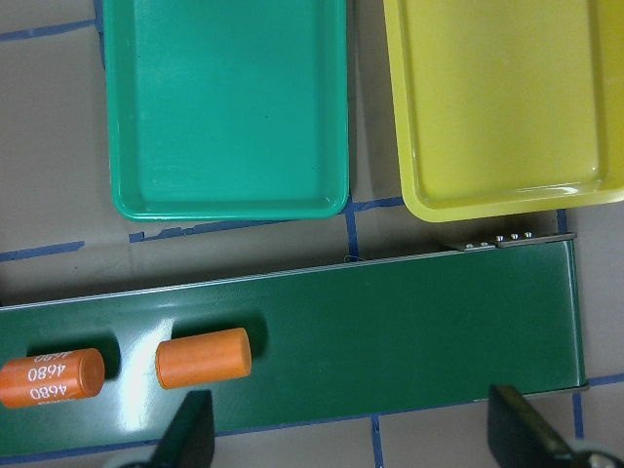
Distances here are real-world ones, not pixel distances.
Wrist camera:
Query: Judging from the image, how far is the spot at (297, 16) from the spot at (87, 100)? Round it.
Result: Best guess: 25 centimeters.
Query: Give the depth of the spot at (127, 117) relative to the camera. Round it.
Result: Its depth is about 49 centimeters.
Query: How much distance separates the camera from the spot at (87, 100)? Round it.
Result: It's 50 centimeters away.
Query: Estimate the distance between the camera and the spot at (305, 263). Round it.
Result: Roughly 51 centimeters from the viewpoint.
